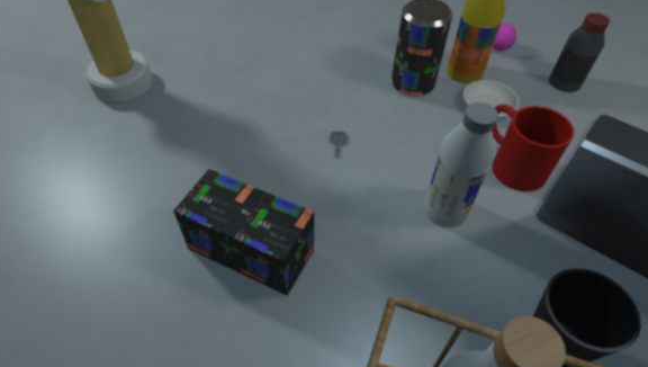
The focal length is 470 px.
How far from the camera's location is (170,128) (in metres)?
0.66

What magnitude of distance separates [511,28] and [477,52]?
110mm

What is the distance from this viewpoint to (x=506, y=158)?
1.907 ft

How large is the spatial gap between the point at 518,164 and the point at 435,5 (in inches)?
9.41

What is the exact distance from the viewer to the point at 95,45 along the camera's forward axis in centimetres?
63.4

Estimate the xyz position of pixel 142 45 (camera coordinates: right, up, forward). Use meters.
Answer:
(-0.301, 0.227, 0.781)

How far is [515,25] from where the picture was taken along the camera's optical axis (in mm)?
829

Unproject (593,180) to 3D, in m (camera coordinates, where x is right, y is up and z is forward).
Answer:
(0.230, 0.002, 0.415)

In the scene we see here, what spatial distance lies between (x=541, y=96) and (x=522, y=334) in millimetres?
558

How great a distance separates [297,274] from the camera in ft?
1.66

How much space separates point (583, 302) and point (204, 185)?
0.39 metres

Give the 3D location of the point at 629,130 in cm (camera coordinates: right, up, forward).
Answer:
(40.9, 7.1, 65.4)

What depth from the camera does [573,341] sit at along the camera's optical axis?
15.56 inches

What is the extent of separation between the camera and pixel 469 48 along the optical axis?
2.247 feet

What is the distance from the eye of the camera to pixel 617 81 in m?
0.74

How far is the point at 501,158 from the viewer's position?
593 mm
